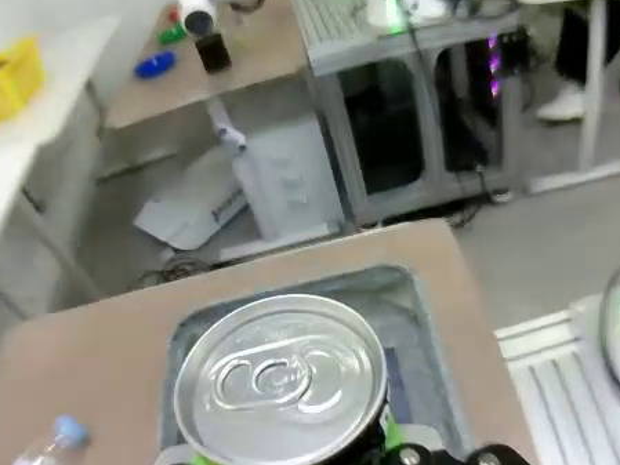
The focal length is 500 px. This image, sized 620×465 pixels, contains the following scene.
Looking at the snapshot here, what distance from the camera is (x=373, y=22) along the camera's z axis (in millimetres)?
1358

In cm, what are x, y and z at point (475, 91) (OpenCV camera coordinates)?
(66.8, -57.3, 189.6)

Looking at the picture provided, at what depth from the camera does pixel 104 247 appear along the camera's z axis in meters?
2.144

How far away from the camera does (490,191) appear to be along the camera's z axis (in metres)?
1.740

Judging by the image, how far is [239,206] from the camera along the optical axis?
2.092m

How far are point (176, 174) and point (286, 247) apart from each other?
2.776ft

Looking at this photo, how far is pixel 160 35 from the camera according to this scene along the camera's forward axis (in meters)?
1.786

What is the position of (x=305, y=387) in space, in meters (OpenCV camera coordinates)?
(-0.001, 0.035, 0.109)

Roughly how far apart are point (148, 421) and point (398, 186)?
4.535 feet

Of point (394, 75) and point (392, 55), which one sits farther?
point (394, 75)

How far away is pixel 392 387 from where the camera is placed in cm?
41.8

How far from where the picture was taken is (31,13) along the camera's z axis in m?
2.407

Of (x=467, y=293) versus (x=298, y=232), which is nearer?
(x=467, y=293)

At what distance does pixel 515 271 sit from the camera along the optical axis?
60.34 inches

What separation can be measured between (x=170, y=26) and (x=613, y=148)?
1885 millimetres

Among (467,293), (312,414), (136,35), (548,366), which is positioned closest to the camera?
(312,414)

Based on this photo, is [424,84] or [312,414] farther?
[424,84]

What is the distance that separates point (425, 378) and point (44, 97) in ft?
5.208

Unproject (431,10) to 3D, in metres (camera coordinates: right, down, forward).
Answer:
(0.352, -0.640, 1.317)

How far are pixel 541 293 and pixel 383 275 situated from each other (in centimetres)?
122.5

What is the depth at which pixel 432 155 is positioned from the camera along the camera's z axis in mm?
1585

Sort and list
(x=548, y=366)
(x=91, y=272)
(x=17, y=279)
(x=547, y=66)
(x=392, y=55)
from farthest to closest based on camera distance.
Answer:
(x=547, y=66), (x=91, y=272), (x=17, y=279), (x=392, y=55), (x=548, y=366)

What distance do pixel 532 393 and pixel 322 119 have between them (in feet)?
3.928
